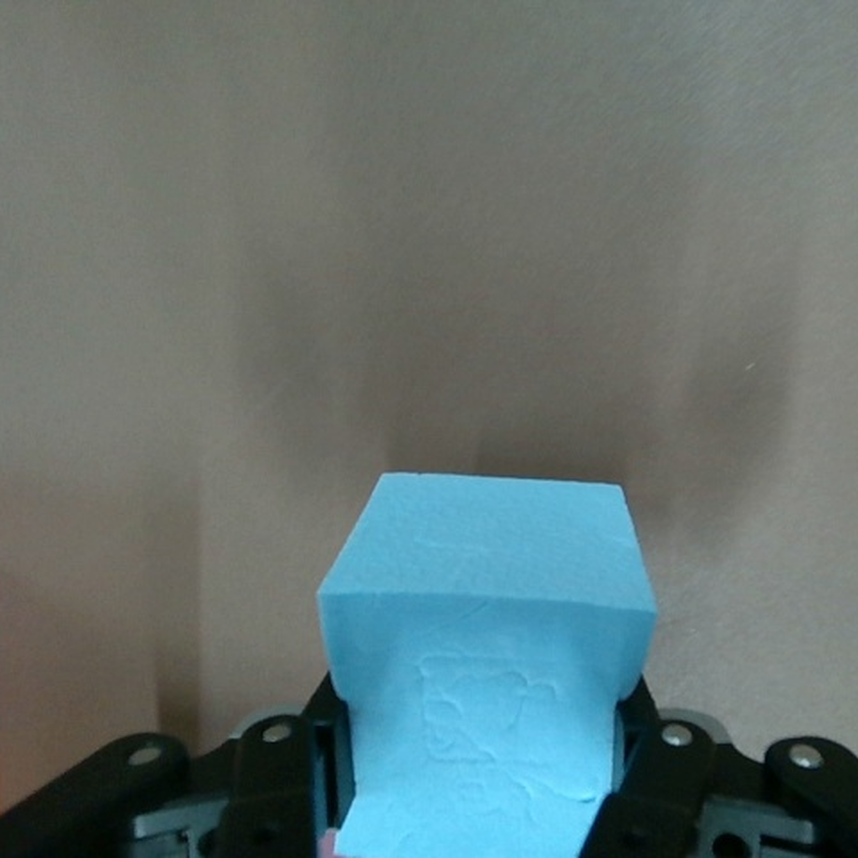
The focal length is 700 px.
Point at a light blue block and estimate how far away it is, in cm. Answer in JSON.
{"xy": [485, 603], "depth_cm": 12.2}
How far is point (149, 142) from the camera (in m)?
0.182
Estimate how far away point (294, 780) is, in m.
0.099
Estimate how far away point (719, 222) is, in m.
0.167
